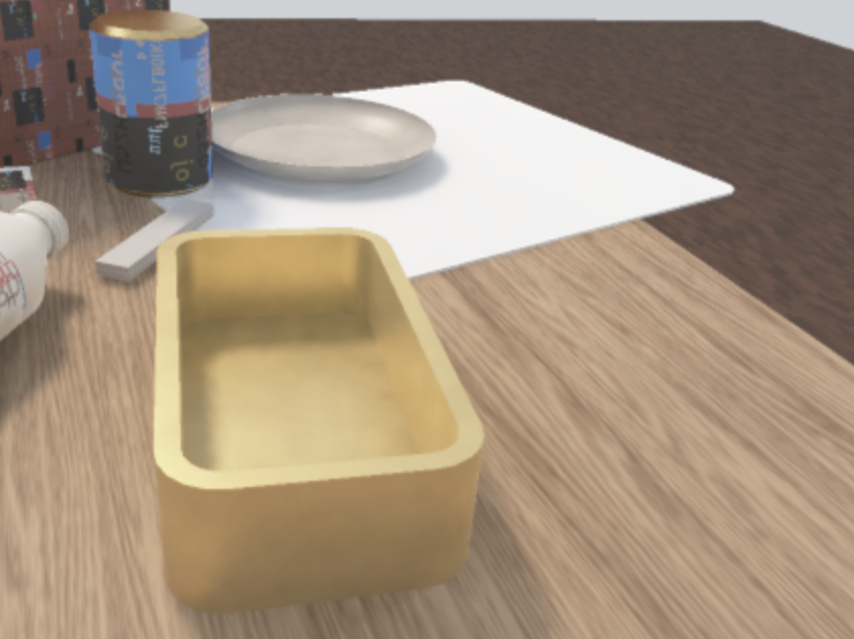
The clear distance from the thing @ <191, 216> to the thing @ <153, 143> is 0.023 m.
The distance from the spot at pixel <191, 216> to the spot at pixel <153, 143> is 0.062 m.
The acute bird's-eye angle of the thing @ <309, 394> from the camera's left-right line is 76 degrees.
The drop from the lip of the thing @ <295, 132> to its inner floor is 0.019 m.
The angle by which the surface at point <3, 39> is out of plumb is 0 degrees.
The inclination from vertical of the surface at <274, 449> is 90 degrees.
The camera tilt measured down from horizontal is 29 degrees.
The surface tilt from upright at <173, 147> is 0 degrees.
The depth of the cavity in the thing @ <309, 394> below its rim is 0.046 m.
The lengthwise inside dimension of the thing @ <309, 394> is 0.182 m.
